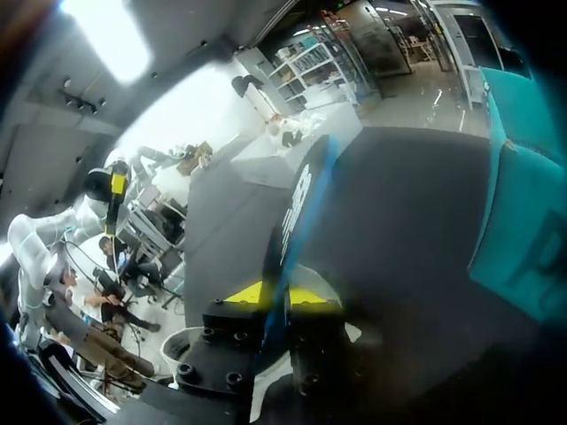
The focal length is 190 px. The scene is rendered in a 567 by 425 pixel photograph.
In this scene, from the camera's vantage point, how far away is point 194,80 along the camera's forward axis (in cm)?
338.6

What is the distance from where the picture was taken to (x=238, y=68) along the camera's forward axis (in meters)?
3.780

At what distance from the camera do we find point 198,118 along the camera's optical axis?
147.95 inches

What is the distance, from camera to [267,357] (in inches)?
3.73

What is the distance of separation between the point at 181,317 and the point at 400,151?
7.238 ft

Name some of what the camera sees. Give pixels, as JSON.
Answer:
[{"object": "insole", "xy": [297, 202]}]

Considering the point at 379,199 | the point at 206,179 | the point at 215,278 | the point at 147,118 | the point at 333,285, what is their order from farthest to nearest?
the point at 147,118 → the point at 206,179 → the point at 215,278 → the point at 379,199 → the point at 333,285

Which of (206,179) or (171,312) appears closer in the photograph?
(206,179)

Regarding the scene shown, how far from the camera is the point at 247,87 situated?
153.70 inches

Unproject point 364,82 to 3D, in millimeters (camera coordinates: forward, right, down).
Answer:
(2480, 1568, -2377)

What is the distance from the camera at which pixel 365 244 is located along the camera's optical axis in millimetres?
235

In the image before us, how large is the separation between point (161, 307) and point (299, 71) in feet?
15.841

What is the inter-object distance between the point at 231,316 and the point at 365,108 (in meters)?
3.455

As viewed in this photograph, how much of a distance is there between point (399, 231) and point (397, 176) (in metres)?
0.119

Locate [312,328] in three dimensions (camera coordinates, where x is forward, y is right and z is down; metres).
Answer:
(0.068, 0.015, 0.049)

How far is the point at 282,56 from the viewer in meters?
2.925

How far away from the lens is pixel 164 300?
6.625 feet
